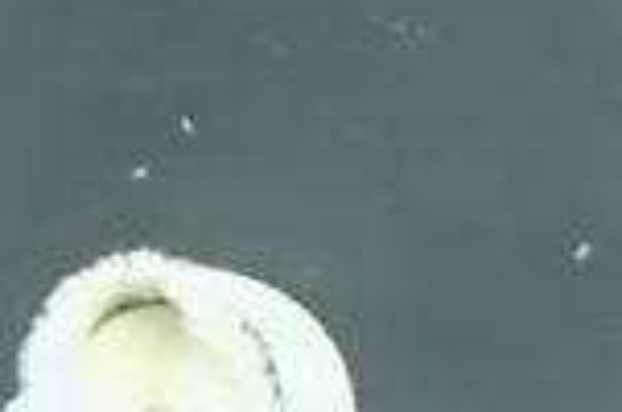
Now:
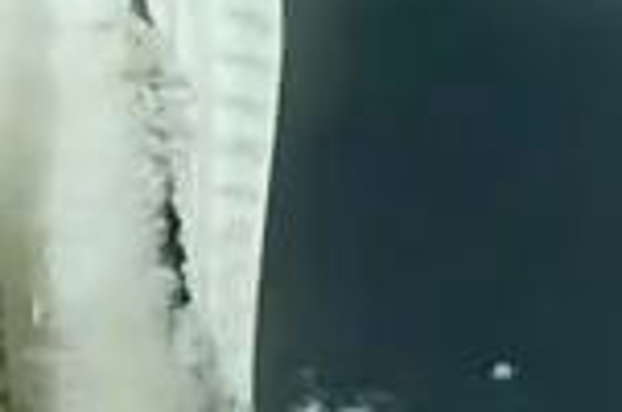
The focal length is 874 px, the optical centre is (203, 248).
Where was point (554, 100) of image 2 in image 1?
out of view
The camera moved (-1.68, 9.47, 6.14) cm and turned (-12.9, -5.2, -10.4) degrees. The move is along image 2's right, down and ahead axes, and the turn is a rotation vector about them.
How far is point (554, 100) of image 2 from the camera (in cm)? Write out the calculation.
In image 1: out of view, so can't triangulate
Estimated depth ≈ 16.2 cm
